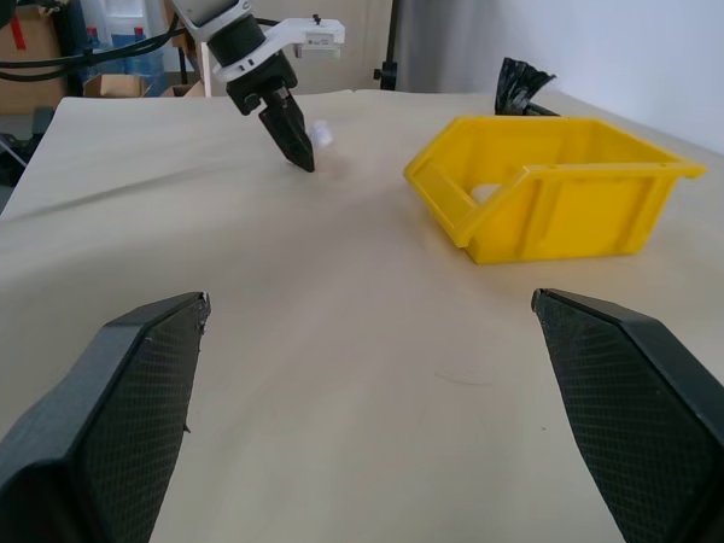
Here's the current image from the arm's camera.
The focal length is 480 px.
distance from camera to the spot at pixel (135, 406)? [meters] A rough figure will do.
about 0.07m
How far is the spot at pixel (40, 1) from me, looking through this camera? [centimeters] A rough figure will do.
about 33cm
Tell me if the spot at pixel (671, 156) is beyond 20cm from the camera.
yes
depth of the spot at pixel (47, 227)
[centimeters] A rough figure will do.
about 37cm
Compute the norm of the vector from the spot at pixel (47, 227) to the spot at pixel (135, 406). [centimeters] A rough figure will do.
about 38cm
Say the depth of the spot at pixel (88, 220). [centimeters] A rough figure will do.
about 39cm
